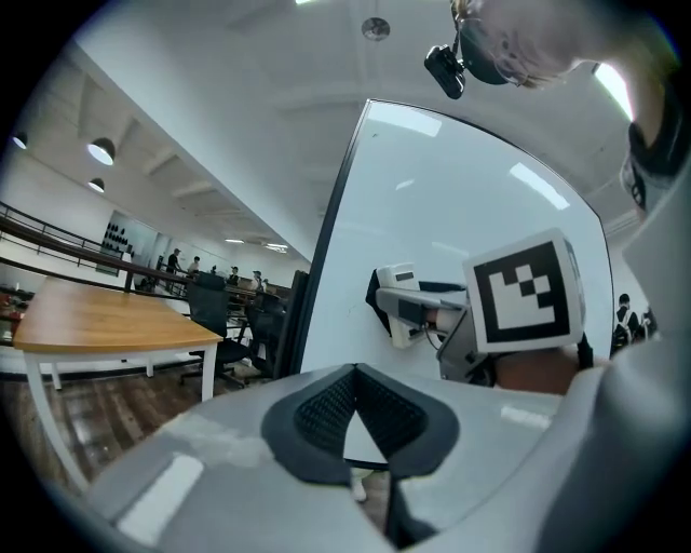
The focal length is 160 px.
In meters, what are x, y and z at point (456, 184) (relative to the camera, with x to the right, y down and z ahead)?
(0.264, -0.228, 0.318)

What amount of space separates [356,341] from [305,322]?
0.089 m

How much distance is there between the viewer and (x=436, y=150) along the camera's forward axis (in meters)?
0.336

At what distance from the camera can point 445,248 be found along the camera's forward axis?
0.292 m

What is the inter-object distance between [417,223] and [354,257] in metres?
0.146

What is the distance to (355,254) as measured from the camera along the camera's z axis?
279mm

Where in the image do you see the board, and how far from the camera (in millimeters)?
(432, 228), 297 millimeters

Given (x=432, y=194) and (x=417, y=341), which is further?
(x=432, y=194)

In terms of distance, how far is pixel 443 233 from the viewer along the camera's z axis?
297 millimetres

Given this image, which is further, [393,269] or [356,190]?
[356,190]

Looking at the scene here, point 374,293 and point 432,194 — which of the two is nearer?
point 374,293

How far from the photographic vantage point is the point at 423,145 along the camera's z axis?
0.340m

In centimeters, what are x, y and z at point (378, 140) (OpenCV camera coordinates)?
(8.1, -35.2, 34.0)

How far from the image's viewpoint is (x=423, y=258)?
11.20 inches

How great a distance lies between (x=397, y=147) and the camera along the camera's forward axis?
0.337m

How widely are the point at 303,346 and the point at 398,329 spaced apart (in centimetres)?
15.1

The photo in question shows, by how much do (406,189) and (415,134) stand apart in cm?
22.4

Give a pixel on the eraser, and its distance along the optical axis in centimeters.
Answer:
(401, 274), 20.9 centimeters

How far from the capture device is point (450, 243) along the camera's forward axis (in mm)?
294
